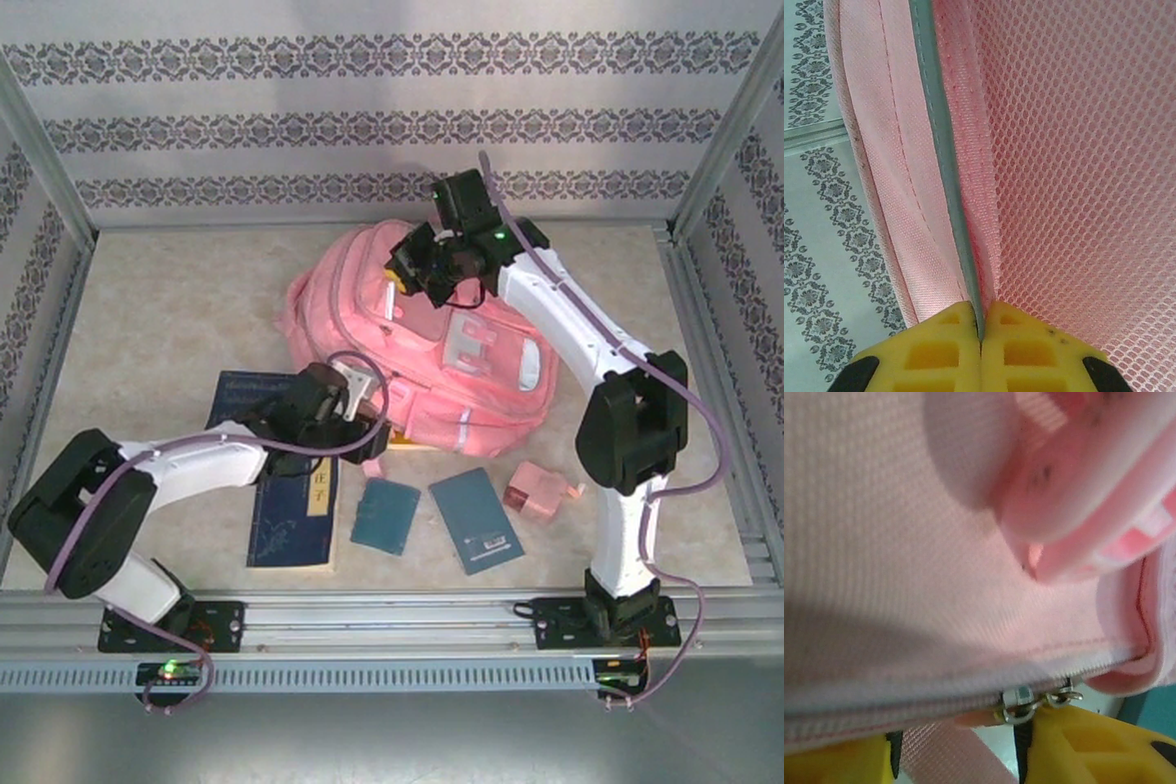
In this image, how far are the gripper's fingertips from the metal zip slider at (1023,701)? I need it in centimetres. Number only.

2.6

